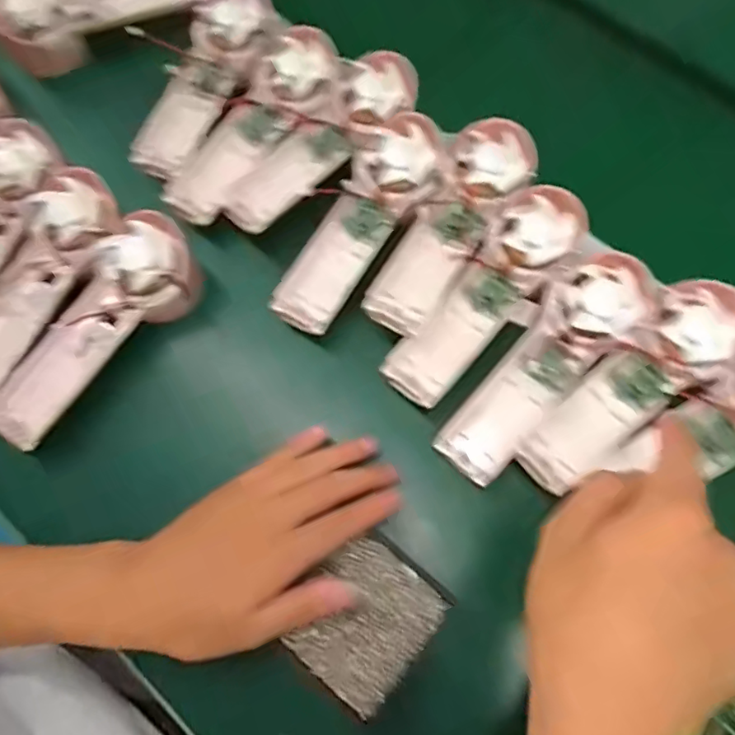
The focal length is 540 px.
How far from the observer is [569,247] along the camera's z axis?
36.5cm

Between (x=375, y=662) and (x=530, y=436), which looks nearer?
(x=375, y=662)

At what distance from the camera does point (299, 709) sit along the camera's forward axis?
32.6cm

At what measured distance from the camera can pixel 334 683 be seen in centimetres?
30.8

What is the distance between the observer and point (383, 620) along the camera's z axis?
0.32 m

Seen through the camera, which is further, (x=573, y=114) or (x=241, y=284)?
(x=573, y=114)

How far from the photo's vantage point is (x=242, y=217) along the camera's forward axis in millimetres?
391

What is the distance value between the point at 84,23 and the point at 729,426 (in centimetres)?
58.8

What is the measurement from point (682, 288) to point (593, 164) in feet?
1.79

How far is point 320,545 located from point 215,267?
219mm

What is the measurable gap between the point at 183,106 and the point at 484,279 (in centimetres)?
26.6

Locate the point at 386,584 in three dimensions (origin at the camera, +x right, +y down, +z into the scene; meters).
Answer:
(0.012, 0.133, 0.326)

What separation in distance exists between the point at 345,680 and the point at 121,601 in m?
0.13

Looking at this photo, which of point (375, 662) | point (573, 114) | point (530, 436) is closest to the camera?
point (375, 662)

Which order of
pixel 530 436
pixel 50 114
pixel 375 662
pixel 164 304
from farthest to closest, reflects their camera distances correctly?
1. pixel 50 114
2. pixel 164 304
3. pixel 530 436
4. pixel 375 662

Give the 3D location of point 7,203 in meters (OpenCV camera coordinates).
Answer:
(-0.261, -0.119, 0.396)

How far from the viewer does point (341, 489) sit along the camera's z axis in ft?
1.08

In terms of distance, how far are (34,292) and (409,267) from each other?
26.8 centimetres

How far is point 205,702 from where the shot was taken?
0.32 meters

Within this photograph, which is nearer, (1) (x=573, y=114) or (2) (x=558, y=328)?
(2) (x=558, y=328)

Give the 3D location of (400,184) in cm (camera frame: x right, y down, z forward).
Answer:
(2.5, -13.4, 39.5)

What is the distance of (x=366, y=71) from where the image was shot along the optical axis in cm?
41.4

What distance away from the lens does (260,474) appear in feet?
1.08
